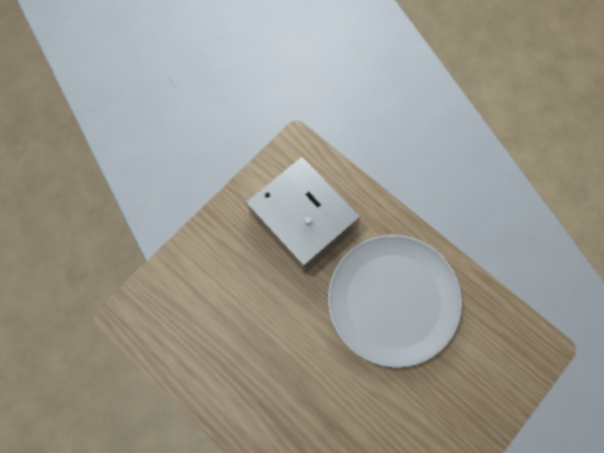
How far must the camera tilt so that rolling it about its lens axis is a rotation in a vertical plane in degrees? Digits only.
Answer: 71
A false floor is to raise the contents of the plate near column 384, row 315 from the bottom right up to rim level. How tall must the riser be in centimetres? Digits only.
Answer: 1.2
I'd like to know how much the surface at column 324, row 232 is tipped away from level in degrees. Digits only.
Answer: 1
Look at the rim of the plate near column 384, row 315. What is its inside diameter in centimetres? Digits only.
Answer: 16.3
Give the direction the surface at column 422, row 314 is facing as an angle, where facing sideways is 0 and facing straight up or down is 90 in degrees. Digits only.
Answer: 90
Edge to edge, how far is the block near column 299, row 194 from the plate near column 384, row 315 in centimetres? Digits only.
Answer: 1.9
